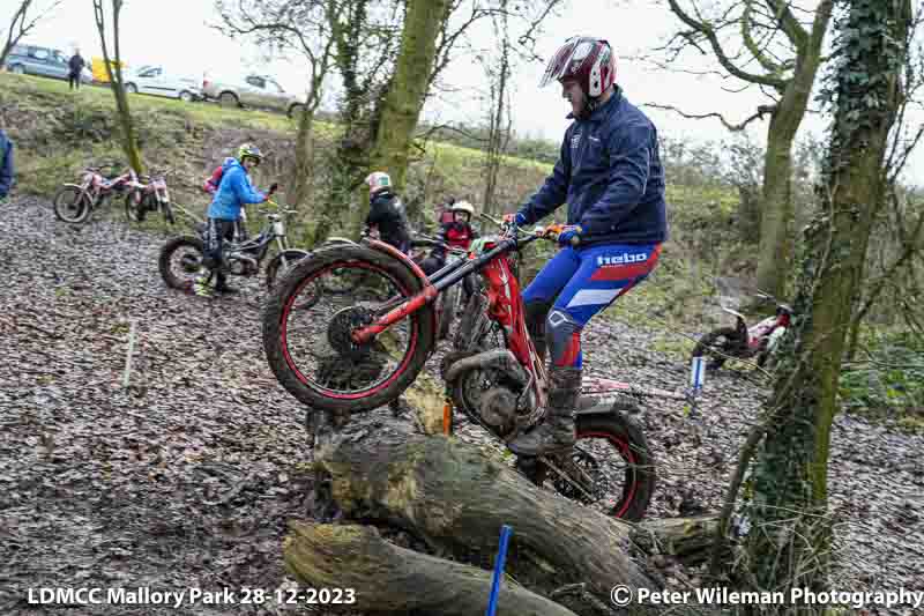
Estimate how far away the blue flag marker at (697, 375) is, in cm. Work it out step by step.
Opposite edges: (699, 356), (696, 390)
True size across the line of sight: about 36.1 cm
Size in the image = sqrt((699 - 696)^2 + (390 - 356)^2) = 34 px
Focal length: about 750 px
Depth = focal length * true size / size in the image = 750 * 36.1 / 34 = 796.3 cm
